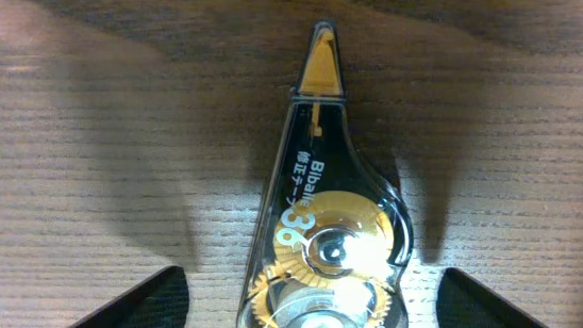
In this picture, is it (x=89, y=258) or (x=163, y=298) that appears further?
(x=89, y=258)

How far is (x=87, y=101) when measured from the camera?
81 mm

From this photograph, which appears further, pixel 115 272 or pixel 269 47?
pixel 115 272

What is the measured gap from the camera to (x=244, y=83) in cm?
7.8

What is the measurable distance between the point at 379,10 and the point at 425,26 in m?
0.010

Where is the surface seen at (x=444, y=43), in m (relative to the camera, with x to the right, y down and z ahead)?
(0.032, -0.026, 0.071)

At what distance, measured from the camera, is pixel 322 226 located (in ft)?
0.252

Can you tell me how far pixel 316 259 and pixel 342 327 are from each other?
2.2 cm

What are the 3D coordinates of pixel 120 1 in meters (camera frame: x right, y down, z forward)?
(-0.034, -0.033, 0.071)

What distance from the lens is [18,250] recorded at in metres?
0.104

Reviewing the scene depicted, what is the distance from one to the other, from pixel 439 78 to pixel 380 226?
0.035 m

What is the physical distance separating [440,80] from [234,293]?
0.085 metres

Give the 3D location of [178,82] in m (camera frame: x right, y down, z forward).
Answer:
(-0.025, -0.018, 0.078)

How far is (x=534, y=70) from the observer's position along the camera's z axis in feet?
0.237

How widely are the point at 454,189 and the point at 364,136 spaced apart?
29 millimetres

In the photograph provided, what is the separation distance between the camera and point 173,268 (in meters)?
0.092

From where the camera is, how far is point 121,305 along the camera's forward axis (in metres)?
0.072

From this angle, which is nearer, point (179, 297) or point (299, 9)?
point (299, 9)

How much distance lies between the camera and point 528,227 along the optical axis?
92mm

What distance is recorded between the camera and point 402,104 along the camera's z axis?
3.06 inches

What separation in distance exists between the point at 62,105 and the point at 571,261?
14.3cm
